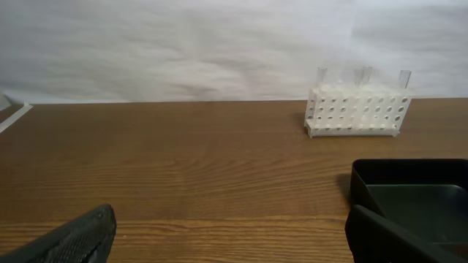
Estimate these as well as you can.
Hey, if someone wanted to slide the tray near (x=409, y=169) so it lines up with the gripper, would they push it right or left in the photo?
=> left
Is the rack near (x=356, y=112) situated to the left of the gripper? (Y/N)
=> N.
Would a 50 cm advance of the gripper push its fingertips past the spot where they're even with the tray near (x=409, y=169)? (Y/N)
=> Y.
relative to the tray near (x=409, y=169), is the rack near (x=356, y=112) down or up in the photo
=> up
